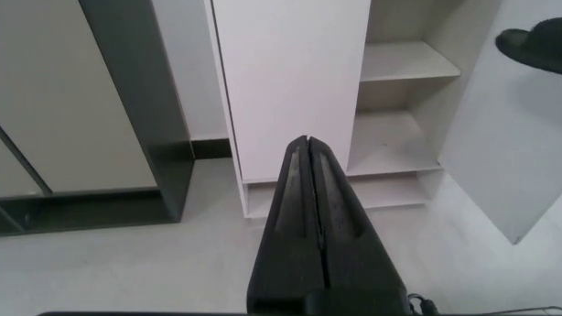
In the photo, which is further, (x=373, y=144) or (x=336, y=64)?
(x=373, y=144)

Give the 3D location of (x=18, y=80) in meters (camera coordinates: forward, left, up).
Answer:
(0.451, 0.395, 0.117)

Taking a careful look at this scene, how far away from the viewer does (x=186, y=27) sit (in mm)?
651

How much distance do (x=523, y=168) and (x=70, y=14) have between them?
2.234 ft

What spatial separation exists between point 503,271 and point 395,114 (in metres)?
0.412

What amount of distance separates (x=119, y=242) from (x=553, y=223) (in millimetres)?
973

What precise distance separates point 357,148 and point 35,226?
29.63 inches

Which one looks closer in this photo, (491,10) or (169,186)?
(491,10)

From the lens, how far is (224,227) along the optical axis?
0.689m

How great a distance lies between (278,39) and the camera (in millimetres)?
438

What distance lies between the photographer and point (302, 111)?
51.9 centimetres

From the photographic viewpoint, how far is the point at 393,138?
699mm

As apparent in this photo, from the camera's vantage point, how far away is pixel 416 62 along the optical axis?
59.3cm

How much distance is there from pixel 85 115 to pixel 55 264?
0.357m

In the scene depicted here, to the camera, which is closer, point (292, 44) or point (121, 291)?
point (292, 44)

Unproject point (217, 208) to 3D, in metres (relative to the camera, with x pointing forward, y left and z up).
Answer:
(0.732, 0.155, -0.123)

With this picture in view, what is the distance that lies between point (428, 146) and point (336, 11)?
1.306ft

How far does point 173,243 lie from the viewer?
661 mm

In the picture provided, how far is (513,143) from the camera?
0.457 m

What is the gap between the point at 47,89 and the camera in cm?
46.3

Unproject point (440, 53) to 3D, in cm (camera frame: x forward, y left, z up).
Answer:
(61.2, -33.0, 21.6)
